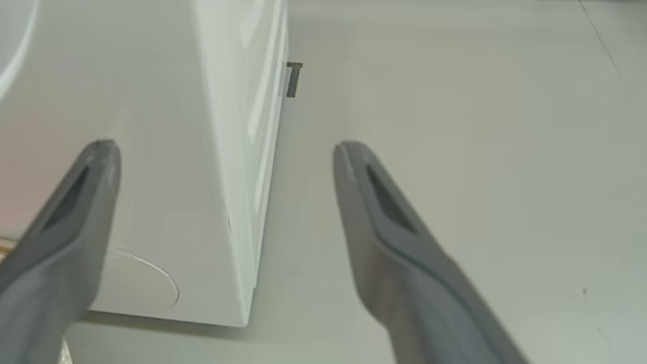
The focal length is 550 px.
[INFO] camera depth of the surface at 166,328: 48.0 cm
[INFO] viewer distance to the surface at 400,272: 8.1 cm
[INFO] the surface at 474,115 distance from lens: 69.6 cm
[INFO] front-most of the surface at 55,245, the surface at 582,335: the surface at 55,245
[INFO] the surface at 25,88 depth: 27.1 cm
